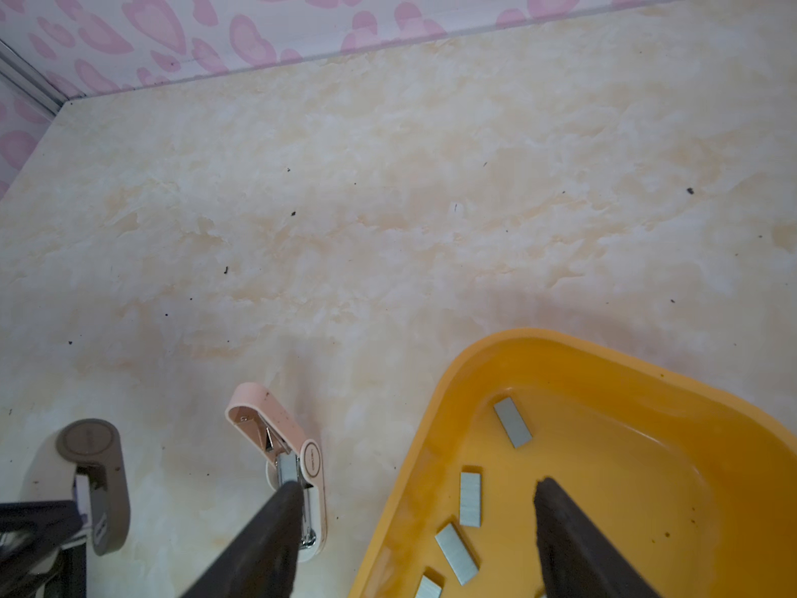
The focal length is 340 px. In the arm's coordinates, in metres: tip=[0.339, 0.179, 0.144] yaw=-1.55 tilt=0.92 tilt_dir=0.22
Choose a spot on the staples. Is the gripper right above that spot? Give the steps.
Staples: pixel (469, 496)
Spot straight below the gripper: (464, 482)
Gap right in the image ≈ 0.003 m
Gap up in the image ≈ -0.007 m
Image right, in the arm's axes = (cos(yaw), sin(yaw)) = (cos(-1.55), sin(-1.55)) = (0.021, -1.000)
Image up, in the arm's axes = (-sin(yaw), cos(yaw)) = (1.000, 0.021)
Move = gap right × image right + gap up × image up = 0.003 × (0.021, -1.000) + (-0.007) × (1.000, 0.021) = (-0.007, -0.003) m
Goal = tip + move = (0.339, 0.179) + (-0.007, -0.003) = (0.332, 0.176) m
Length of the move = √((-0.007)² + (-0.003)²) = 0.008 m
Lined up (within 0.02 m)? 0.008 < 0.02, so yes
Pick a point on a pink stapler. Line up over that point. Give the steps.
Pink stapler: pixel (279, 462)
Spot straight below the gripper: (464, 482)
Gap right in the image ≈ -0.116 m
Gap up in the image ≈ 0.011 m
Image right, in the arm's axes = (cos(yaw), sin(yaw)) = (cos(-1.55), sin(-1.55)) = (0.021, -1.000)
Image up, in the arm's axes = (-sin(yaw), cos(yaw)) = (1.000, 0.021)
Move = gap right × image right + gap up × image up = -0.116 × (0.021, -1.000) + 0.011 × (1.000, 0.021) = (0.009, 0.116) m
Goal = tip + move = (0.339, 0.179) + (0.009, 0.116) = (0.348, 0.295) m
Length of the move = √(0.009² + 0.116²) = 0.116 m
Already lined up (within 0.02 m)? 0.116 ≥ 0.02, so no
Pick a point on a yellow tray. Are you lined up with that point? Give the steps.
Yellow tray: pixel (450, 389)
Spot straight below the gripper: (464, 482)
Gap right in the image ≈ 0.003 m
Gap up in the image ≈ 0.042 m
Image right, in the arm's axes = (cos(yaw), sin(yaw)) = (cos(-1.55), sin(-1.55)) = (0.021, -1.000)
Image up, in the arm's axes = (-sin(yaw), cos(yaw)) = (1.000, 0.021)
Move = gap right × image right + gap up × image up = 0.003 × (0.021, -1.000) + 0.042 × (1.000, 0.021) = (0.042, -0.002) m
Goal = tip + move = (0.339, 0.179) + (0.042, -0.002) = (0.381, 0.177) m
Length of the move = √(0.042² + (-0.002)²) = 0.042 m
Lined up (within 0.02 m)? 0.042 ≥ 0.02, so no
